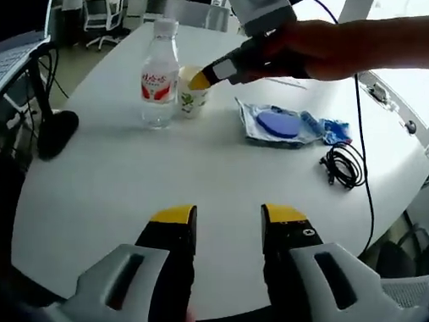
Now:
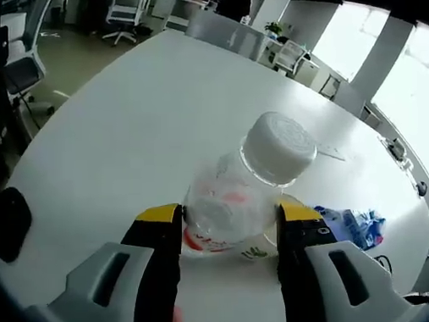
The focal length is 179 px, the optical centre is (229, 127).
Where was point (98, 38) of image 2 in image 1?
[82, 47]
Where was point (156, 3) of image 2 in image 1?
[128, 4]
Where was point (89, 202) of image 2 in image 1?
[118, 110]
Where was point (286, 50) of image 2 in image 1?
hidden
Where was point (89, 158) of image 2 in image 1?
[115, 93]
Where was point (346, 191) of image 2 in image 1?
[307, 105]
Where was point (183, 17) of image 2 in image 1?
[157, 12]
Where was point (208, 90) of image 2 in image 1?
[186, 53]
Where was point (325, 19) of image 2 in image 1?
out of view
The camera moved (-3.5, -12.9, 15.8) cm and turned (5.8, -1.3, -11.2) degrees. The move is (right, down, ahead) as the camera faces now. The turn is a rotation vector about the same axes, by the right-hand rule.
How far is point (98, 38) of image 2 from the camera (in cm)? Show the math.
Same point in image 1: (82, 47)
Lens distortion: too large to triangulate
Depth ≈ 192.8 cm
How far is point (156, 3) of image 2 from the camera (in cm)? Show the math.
Same point in image 1: (128, 4)
Lens distortion: too large to triangulate
Depth ≈ 348.5 cm
